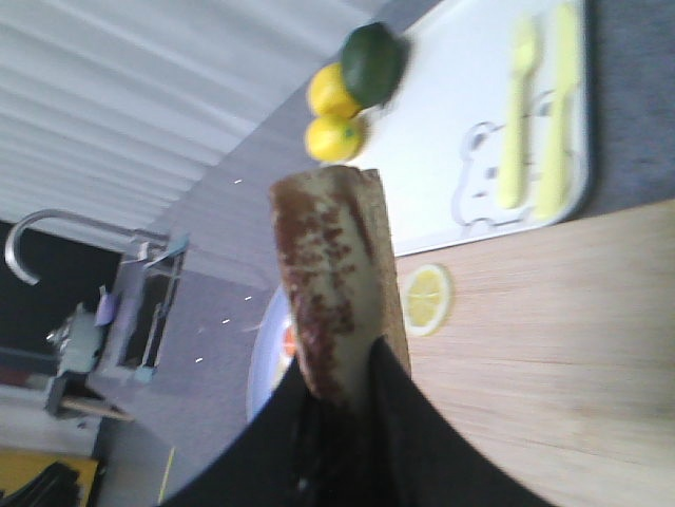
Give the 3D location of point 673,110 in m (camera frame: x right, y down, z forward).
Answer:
(0.194, -0.075, 0.300)

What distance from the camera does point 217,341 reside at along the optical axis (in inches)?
33.87

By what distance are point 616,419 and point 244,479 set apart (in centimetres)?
25.1

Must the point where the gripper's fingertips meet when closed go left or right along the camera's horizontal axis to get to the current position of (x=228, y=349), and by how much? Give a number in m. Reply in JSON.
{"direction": "left", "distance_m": 0.167}

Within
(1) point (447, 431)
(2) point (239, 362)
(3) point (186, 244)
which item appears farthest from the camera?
(3) point (186, 244)

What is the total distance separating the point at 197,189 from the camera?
4.431ft

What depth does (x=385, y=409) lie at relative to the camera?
84 millimetres

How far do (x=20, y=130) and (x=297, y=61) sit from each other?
0.787m

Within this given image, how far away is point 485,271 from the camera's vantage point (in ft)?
1.197

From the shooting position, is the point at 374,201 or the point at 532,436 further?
the point at 532,436

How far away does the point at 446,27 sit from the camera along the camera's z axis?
20.89 inches

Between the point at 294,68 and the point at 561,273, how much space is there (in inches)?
24.90

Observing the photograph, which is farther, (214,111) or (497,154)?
(214,111)

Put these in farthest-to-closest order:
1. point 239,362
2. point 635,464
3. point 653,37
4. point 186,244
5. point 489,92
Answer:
point 186,244 → point 239,362 → point 489,92 → point 653,37 → point 635,464

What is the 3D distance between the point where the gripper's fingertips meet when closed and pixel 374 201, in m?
0.043

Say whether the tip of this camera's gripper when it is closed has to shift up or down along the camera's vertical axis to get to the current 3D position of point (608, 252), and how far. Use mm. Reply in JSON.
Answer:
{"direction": "up", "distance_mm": 26}

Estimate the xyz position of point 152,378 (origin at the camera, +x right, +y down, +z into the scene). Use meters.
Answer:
(-0.405, 0.306, 1.165)

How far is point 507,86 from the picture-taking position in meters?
0.426

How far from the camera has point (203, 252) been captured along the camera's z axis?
1.110m

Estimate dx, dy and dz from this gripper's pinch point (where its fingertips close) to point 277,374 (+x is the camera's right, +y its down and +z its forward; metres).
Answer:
(-0.069, 0.125, 0.497)

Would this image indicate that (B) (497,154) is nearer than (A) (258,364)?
Yes

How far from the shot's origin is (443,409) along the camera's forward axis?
14.21 inches

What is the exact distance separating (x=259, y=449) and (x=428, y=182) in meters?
0.429

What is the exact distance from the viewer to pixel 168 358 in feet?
3.631

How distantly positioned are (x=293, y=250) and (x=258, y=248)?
0.731 m

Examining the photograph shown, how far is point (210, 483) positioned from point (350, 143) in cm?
55.3

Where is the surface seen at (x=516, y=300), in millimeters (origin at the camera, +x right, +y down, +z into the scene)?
(117, 38, 334)
